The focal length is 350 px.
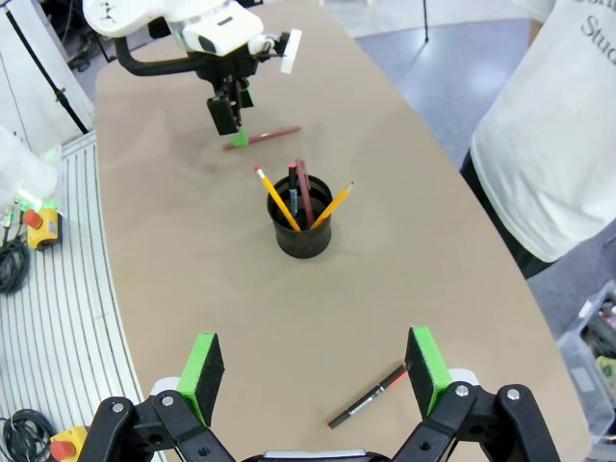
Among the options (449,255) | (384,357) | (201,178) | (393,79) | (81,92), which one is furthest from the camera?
(393,79)

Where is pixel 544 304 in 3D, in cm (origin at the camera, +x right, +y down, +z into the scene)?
(111.8, 30.9, 137.2)

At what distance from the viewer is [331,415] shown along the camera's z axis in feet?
1.385

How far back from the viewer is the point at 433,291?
18.95 inches

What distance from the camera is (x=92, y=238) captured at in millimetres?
679

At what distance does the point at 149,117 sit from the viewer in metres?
0.634

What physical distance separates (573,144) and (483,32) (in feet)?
8.095

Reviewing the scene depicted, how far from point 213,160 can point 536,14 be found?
3.603 m

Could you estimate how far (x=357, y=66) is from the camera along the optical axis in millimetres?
664

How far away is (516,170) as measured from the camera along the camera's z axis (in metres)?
0.568

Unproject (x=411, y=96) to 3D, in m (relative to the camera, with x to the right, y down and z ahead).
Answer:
(0.609, -0.839, 1.881)

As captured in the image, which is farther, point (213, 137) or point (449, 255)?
point (213, 137)

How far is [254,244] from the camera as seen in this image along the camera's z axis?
0.520m

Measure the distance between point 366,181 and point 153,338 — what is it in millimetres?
410

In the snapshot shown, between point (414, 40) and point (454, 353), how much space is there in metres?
2.331

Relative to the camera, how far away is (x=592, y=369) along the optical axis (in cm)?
106.0

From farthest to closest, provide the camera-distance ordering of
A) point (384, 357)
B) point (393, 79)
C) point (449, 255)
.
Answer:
point (393, 79) → point (449, 255) → point (384, 357)

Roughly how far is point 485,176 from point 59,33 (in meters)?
3.480

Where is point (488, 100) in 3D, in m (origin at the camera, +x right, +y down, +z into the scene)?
(1.131, -0.870, 1.872)

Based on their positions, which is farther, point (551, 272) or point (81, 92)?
point (81, 92)

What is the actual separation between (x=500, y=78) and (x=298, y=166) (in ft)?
7.390

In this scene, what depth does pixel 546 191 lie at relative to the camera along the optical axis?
522 millimetres
